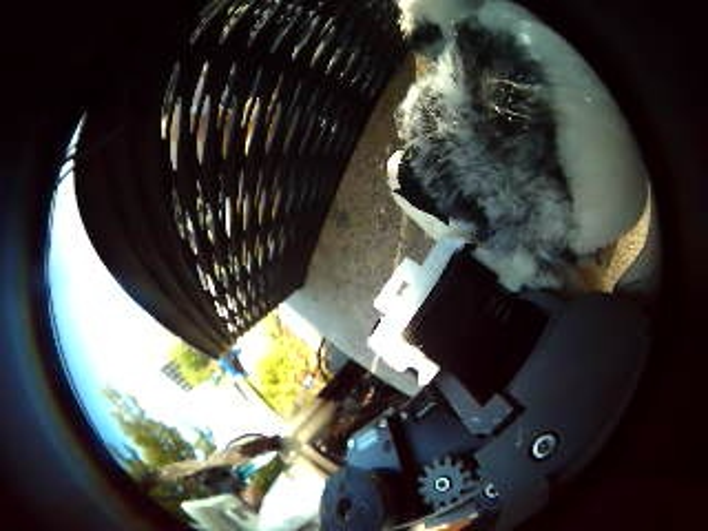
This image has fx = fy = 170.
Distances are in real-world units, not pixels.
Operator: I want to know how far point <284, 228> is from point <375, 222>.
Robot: Approximately 0.065 metres.
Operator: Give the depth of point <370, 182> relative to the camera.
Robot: Approximately 0.113 metres.
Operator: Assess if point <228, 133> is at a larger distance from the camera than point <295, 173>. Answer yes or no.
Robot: No.
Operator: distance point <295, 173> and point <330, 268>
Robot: Approximately 0.111 metres.
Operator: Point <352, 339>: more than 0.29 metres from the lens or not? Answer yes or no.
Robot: No.
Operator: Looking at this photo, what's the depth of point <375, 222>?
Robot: Approximately 0.124 metres.
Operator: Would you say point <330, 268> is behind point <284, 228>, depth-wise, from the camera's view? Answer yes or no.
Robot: Yes.
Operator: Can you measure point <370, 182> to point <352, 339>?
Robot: Approximately 0.194 metres.
